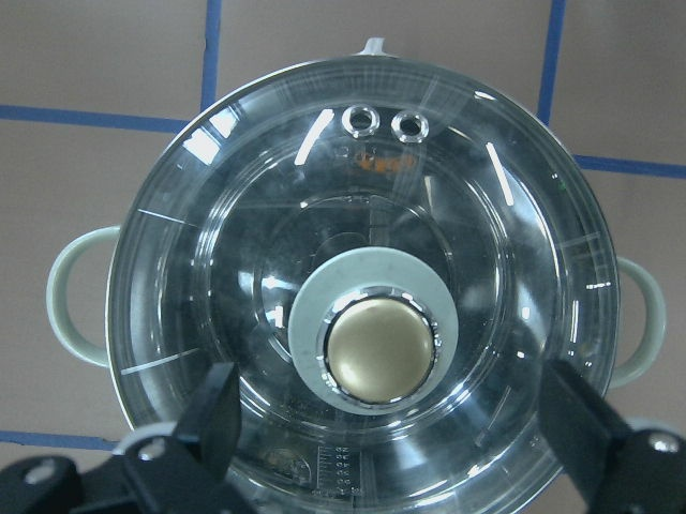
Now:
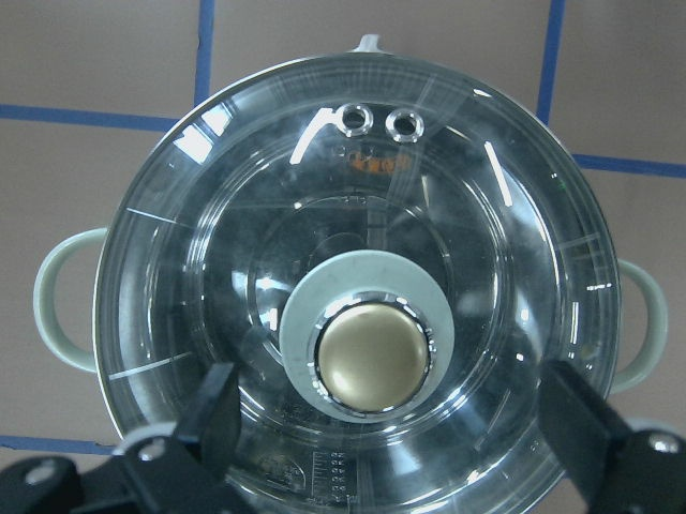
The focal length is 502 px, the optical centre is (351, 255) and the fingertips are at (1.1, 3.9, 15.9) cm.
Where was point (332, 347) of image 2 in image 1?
[341, 341]
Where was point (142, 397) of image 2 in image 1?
[152, 391]
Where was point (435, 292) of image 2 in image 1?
[440, 288]
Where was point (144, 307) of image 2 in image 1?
[154, 303]
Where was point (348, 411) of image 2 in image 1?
[356, 402]
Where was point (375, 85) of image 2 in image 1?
[380, 87]
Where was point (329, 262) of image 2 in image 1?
[337, 259]
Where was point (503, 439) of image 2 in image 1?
[504, 433]
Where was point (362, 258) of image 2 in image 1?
[369, 255]
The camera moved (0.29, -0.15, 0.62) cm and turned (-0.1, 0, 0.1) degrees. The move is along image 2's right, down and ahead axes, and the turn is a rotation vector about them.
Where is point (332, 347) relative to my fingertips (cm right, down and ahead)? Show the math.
Match in image 1: (341, 341)
Lens distortion: small
Without the rotation = (341, 341) rotated by (0.1, 0, -0.1) degrees = (341, 340)
Parallax in x = 341 − 332 = 9 px, too small to triangulate
Depth by eye ≈ 17.0 cm
Right of the camera = (x − centre x) × depth ÷ focal length = (332 − 351) × 17.0 ÷ 502 = -0.6 cm
Down from the camera = (y − centre y) × depth ÷ focal length = (347 − 255) × 17.0 ÷ 502 = 3.1 cm
From the fingertips = (right, down, depth) − fingertips = (-0.6, 3.1, 17.0) − (1.1, 3.9, 15.9) = (-1.7, -0.8, 1.1) cm
Between the fingers? maybe
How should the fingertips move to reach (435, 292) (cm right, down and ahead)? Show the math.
Match in image 1: (440, 288)
Lens distortion: small
Without the rotation = (440, 288) rotated by (0.1, 0, -0.1) degrees = (440, 287)
Parallax in x = 440 − 435 = 5 px, too small to triangulate
Depth by eye ≈ 18.8 cm
Right of the camera = (x − centre x) × depth ÷ focal length = (435 − 351) × 18.8 ÷ 502 = 3.1 cm
Down from the camera = (y − centre y) × depth ÷ focal length = (292 − 255) × 18.8 ÷ 502 = 1.4 cm
From the fingertips = (right, down, depth) − fingertips = (3.1, 1.4, 18.8) − (1.1, 3.9, 15.9) = (2.0, -2.5, 2.9) cm
Between the fingers? no
